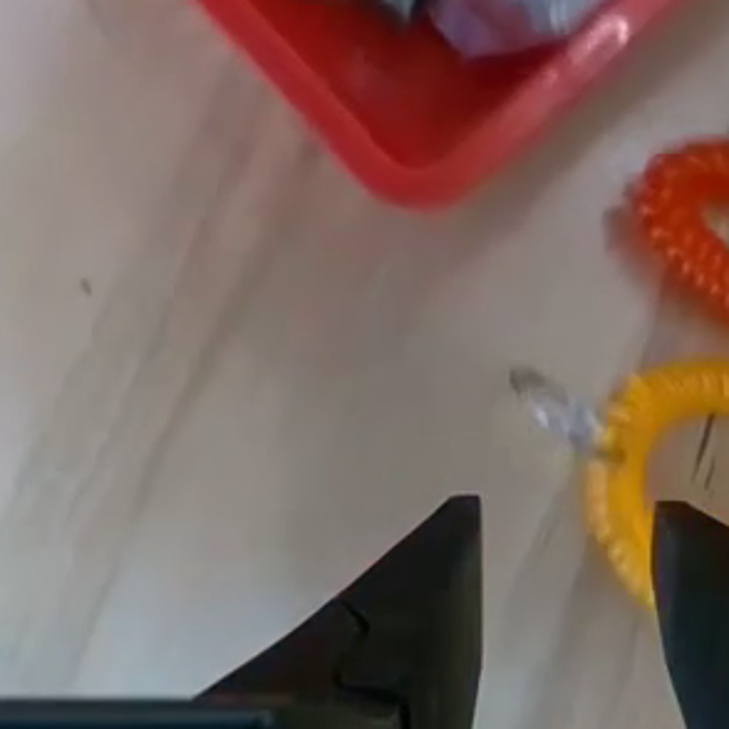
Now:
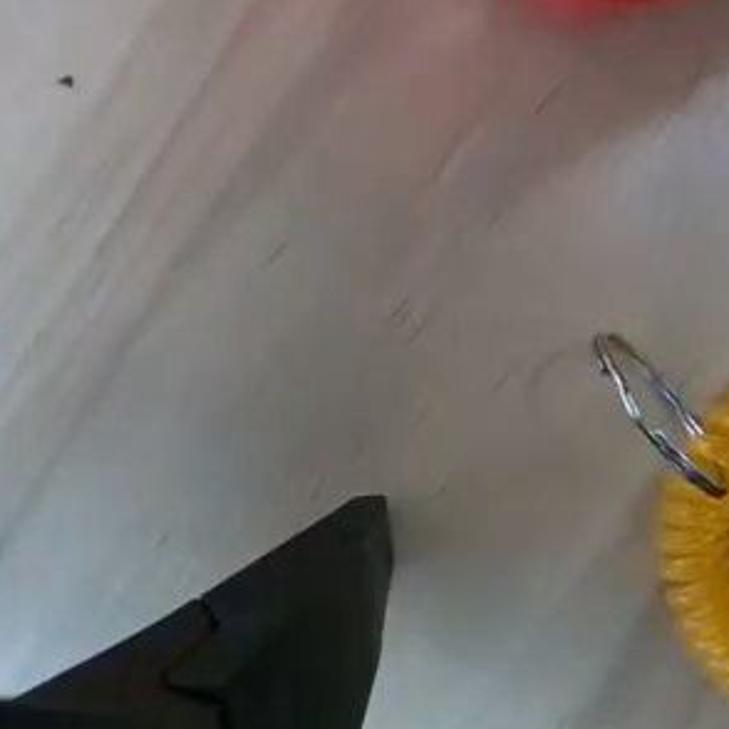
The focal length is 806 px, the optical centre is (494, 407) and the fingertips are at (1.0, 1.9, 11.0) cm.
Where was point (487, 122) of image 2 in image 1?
[392, 256]
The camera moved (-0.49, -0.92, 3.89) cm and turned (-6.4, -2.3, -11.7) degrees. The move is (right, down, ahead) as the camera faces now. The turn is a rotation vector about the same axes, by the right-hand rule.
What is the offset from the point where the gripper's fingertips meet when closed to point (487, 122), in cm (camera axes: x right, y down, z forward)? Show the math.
Same point in image 1: (392, 256)
Lens distortion: small
Without the rotation = (392, 256) rotated by (6.4, 2.3, 11.7) degrees = (465, 147)
Disparity in y = 147 - 122 = 25 px
Pixels from centre = 147 - 407 = -260 px
Depth = (focal length × move down - pixels from centre × move ahead) / disparity = (806 × (-0.92) - (-260) × 3.89) / 25 = (-741.52 - (-1011.4)) / 25 = 269.88 / 25 = 10.8 cm
Right of the camera = (x - centre x) × depth / focal length = (487 - 494) × 10.8 / 806 = -0.1 cm
Down from the camera = (y - centre y) × depth / focal length = (122 - 407) × 10.8 / 806 = -3.8 cm
Offset = (right, down, depth) - fingertips = (-0.1, -3.8, 10.8) - (1.0, 1.9, 11.0) = (-1.1, -5.7, -0.2) cm
Between the fingers? no
